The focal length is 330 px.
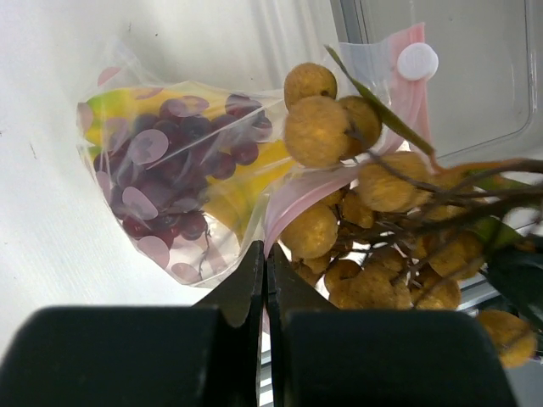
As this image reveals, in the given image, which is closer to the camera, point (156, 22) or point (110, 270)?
point (156, 22)

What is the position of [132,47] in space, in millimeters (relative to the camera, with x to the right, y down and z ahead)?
(-134, -152, 313)

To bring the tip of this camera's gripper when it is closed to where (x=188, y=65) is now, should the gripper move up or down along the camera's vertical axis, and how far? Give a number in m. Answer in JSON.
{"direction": "up", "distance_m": 0.158}

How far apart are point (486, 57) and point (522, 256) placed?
1.232ft

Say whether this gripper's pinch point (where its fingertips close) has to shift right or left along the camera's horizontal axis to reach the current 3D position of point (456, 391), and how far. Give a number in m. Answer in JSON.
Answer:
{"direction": "right", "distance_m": 0.018}

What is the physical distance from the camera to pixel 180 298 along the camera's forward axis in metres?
0.386

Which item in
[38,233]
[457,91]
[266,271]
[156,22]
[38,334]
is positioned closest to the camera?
[38,334]

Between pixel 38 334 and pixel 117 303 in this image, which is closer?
pixel 38 334

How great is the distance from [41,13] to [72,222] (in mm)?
198

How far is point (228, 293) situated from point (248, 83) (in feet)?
0.958

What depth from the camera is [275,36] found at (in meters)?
0.330

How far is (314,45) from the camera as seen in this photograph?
0.338 m

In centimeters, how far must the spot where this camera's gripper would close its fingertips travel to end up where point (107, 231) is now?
26.9

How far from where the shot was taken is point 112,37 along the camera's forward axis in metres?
0.309

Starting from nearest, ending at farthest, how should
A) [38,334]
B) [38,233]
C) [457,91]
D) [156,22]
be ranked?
[38,334]
[156,22]
[38,233]
[457,91]

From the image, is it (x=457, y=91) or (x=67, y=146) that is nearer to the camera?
(x=67, y=146)

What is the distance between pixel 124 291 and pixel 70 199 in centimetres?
11.6

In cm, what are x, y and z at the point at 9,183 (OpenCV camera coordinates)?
(-26.3, -2.3, 32.7)

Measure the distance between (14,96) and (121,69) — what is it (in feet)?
0.336

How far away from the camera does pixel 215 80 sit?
1.087ft

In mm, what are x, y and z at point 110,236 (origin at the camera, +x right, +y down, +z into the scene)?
(-175, 32, 355)

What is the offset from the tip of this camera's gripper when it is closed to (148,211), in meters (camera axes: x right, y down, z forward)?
(-0.091, -0.016, 0.097)

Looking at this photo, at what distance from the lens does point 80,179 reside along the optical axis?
1.101ft

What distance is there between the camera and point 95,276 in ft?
1.194

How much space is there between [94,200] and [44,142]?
72 millimetres

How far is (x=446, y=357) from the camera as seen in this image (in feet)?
0.099

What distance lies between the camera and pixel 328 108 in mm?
118
